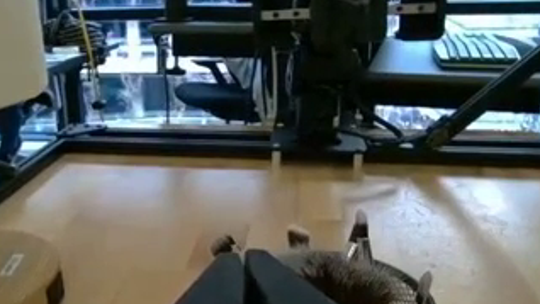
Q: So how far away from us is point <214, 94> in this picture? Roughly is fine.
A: 2.76 metres
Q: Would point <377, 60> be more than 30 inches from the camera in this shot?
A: Yes
